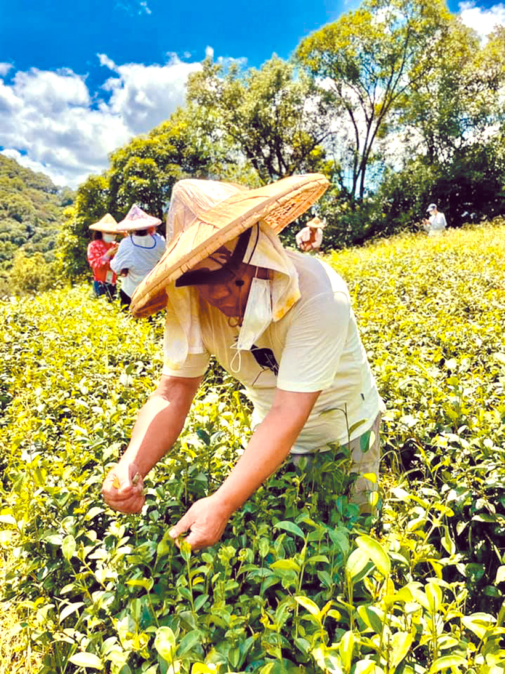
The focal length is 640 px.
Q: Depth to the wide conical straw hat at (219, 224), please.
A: About 1.14 metres
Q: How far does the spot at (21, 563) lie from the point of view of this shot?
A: About 1.30 metres
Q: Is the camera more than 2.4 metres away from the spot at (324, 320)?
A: No
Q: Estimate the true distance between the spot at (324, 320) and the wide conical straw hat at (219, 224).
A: About 0.27 metres
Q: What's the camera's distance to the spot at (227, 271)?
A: About 1.21 metres
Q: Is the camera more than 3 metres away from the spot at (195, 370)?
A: No
